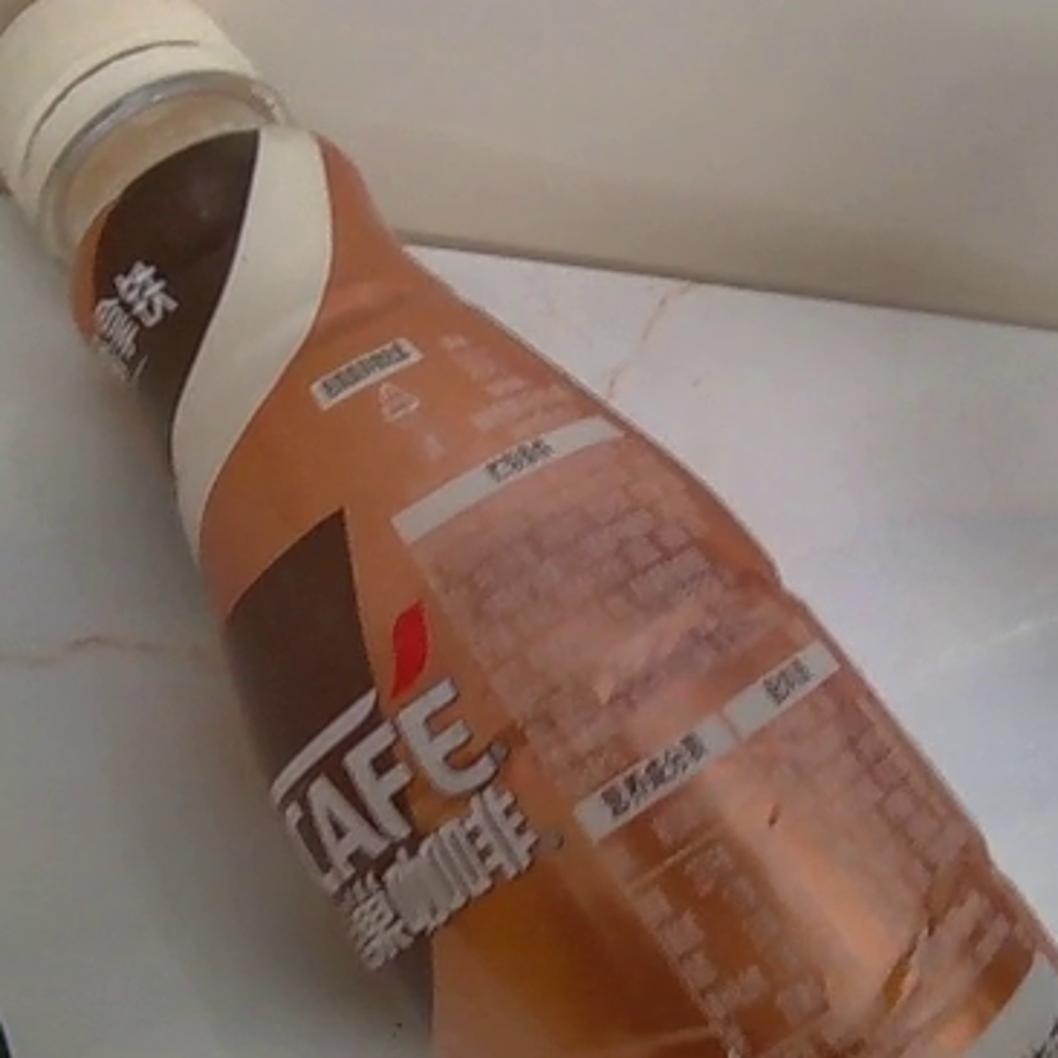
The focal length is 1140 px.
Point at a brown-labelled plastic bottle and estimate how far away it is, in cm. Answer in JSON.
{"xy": [767, 1042], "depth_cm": 8.9}
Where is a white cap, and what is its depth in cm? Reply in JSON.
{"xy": [111, 36], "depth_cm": 13.1}
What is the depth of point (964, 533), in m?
0.234
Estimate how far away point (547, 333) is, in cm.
18.8
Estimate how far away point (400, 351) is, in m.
0.114
